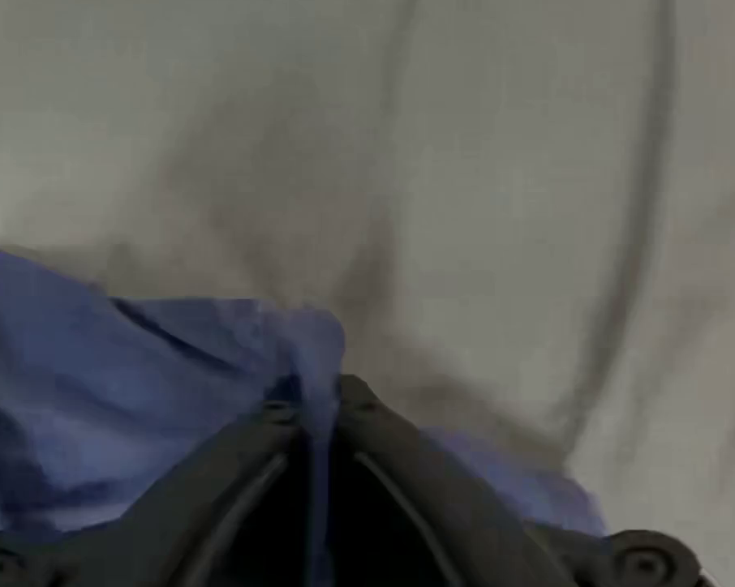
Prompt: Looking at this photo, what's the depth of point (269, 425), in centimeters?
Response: 9.3

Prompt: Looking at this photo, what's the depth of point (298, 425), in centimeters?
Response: 9.4

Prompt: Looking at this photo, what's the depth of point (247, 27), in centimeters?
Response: 21.2

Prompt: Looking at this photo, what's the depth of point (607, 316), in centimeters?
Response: 18.0

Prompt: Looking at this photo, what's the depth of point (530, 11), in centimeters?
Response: 21.7

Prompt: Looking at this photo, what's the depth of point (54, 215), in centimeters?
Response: 18.6

